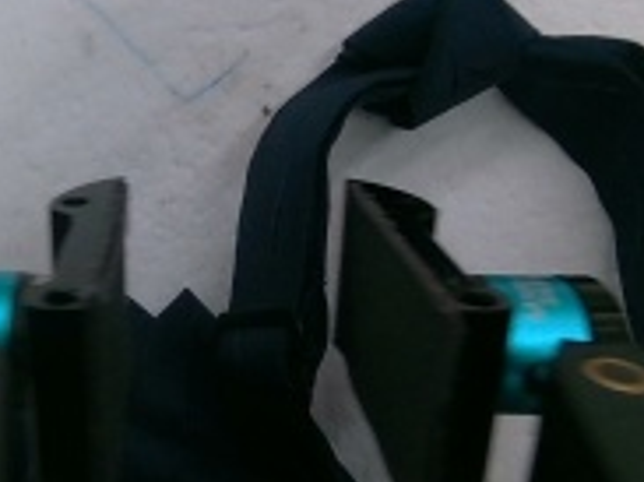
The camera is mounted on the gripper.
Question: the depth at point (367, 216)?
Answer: 9.4 cm.

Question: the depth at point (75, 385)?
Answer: 6.9 cm.

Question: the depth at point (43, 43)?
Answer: 12.3 cm.

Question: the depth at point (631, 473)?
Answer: 6.4 cm.

